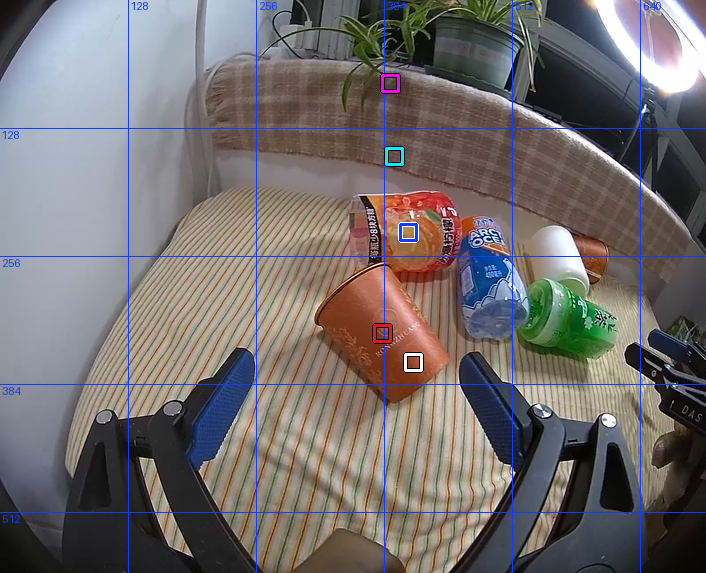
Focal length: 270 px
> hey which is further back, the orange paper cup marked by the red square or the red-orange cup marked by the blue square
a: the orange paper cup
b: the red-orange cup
b
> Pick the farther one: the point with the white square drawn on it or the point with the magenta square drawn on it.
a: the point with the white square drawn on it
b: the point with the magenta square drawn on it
b
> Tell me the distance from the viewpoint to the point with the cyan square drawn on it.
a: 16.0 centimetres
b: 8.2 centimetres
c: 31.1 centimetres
c
